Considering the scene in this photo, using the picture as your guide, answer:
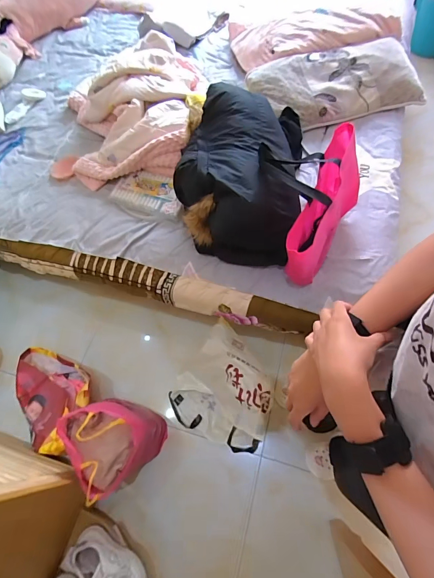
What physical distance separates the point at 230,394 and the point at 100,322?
0.690 m

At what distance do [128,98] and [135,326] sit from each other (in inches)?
35.71

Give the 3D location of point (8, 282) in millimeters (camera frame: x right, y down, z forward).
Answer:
(-947, -47, 1534)

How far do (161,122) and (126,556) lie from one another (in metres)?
1.293

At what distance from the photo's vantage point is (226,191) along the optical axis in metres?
0.741

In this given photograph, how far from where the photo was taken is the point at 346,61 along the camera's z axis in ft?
3.590

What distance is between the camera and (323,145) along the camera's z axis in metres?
1.125

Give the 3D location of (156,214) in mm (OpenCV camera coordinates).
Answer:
(-198, -256, 1064)

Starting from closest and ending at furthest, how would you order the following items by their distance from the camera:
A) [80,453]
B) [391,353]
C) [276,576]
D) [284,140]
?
[391,353], [284,140], [80,453], [276,576]

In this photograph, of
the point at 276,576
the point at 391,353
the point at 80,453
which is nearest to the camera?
the point at 391,353

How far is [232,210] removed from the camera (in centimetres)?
77.5

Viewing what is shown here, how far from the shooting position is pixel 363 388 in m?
0.316

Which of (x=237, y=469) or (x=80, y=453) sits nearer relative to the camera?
(x=80, y=453)

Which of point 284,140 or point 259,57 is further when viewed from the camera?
point 259,57

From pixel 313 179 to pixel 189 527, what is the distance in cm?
122.6

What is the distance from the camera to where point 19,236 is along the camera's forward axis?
1.100 metres

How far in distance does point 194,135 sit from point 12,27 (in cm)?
117.0

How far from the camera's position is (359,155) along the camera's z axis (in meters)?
1.021

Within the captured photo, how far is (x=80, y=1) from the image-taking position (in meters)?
1.441

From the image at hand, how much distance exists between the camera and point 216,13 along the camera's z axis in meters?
1.431

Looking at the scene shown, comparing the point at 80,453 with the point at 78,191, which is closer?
the point at 80,453

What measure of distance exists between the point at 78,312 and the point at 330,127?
1324 millimetres

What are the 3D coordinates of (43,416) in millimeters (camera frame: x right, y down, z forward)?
(-578, 416, 1188)
